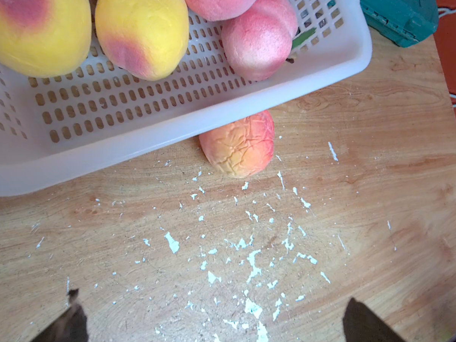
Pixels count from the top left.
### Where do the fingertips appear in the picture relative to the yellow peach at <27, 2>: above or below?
below

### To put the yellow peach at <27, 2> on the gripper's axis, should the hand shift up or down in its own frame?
up

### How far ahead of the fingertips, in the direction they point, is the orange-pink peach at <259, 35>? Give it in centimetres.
21.0

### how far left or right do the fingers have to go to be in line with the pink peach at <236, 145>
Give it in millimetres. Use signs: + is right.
+27

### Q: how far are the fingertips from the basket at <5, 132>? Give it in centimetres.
16.4

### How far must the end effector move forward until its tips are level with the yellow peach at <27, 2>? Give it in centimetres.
12.5

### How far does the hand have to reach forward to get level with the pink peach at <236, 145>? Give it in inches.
5.9

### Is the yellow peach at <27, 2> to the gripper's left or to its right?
left

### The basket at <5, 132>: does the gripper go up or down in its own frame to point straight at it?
up

